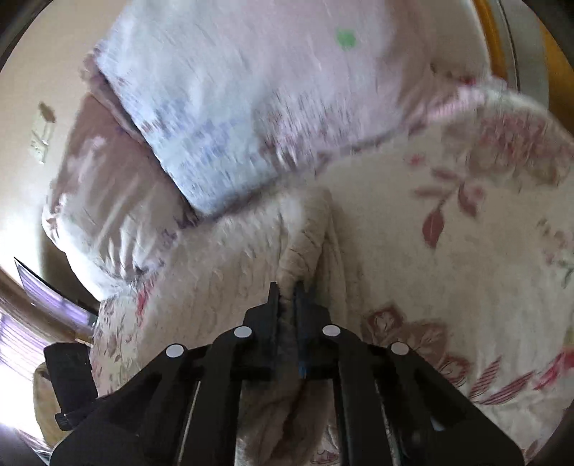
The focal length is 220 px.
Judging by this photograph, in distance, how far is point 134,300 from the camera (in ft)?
1.23

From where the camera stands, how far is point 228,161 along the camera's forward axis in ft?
0.83

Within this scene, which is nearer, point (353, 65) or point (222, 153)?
point (353, 65)

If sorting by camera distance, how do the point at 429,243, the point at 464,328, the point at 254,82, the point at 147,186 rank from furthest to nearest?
1. the point at 147,186
2. the point at 254,82
3. the point at 429,243
4. the point at 464,328

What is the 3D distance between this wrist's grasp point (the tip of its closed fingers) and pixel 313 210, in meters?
0.07

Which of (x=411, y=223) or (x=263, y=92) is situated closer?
(x=411, y=223)

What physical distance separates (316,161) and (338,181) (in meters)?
0.05

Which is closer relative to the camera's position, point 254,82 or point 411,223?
point 411,223

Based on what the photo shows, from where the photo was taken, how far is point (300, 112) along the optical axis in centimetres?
20.6

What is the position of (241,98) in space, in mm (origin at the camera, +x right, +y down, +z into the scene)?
(-46, -140, 196)

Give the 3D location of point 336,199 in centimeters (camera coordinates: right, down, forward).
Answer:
(5.1, -3.6, 22.2)

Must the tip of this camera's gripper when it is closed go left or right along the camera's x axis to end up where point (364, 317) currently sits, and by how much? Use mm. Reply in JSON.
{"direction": "right", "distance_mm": 54}

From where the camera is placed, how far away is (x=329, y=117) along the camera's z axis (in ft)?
0.68

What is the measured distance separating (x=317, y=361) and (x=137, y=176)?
35.4 centimetres

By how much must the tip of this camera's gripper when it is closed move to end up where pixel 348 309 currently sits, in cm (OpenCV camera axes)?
(4.5, 2.0, 2.4)

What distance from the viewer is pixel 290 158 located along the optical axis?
0.26 meters

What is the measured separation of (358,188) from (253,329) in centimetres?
17.8

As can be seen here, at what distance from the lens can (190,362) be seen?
0.210 ft

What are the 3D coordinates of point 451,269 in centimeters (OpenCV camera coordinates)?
(11.5, 2.5, 12.2)

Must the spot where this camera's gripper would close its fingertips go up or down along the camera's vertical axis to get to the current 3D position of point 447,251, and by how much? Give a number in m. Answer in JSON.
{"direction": "up", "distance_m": 0.024}

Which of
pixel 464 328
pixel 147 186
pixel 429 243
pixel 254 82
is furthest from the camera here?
pixel 147 186

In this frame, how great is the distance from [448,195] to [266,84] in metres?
0.20

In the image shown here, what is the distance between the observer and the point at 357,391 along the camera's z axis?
49mm

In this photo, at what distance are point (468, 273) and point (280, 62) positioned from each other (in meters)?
0.24

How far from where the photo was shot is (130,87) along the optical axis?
7.61 inches

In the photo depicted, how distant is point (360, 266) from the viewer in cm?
16.8

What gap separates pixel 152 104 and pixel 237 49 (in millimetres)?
132
